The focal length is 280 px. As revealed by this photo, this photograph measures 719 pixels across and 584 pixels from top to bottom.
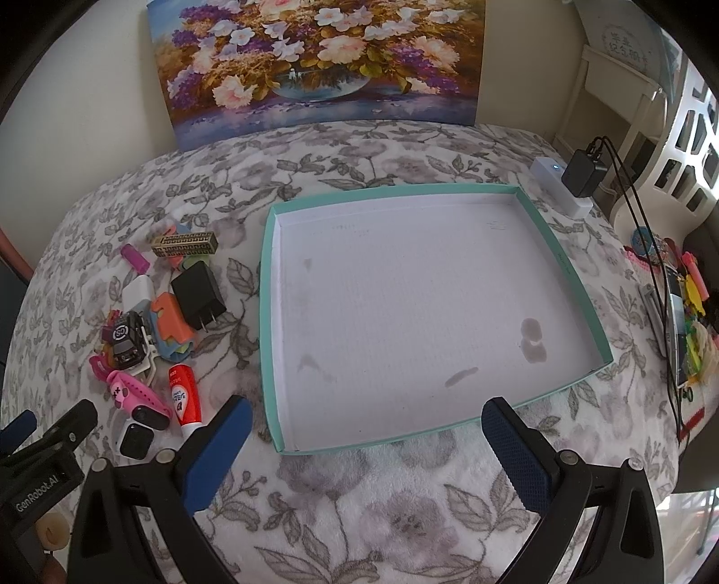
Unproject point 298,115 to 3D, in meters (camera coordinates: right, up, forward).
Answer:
(-0.118, 0.362, 0.391)

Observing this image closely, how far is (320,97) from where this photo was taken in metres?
0.365

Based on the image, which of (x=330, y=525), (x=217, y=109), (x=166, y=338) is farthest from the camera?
(x=217, y=109)

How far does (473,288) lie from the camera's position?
0.241m

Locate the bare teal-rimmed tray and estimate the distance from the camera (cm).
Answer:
(269, 314), 21.0 cm

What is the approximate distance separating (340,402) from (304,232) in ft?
0.574

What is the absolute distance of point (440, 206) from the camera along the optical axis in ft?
0.947

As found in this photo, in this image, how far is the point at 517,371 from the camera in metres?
0.206

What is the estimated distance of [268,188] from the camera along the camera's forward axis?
0.316 meters

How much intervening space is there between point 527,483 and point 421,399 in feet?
0.448

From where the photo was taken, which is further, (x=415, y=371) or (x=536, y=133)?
(x=536, y=133)

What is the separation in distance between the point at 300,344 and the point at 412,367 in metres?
0.092

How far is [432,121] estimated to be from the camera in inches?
15.90

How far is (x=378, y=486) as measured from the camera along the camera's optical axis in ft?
0.565

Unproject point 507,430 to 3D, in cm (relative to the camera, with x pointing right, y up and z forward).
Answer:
(5.0, -4.0, 8.1)

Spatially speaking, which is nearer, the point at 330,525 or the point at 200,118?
the point at 330,525

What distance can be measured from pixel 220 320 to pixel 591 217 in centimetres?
52.3

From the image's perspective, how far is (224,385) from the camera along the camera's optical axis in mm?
207
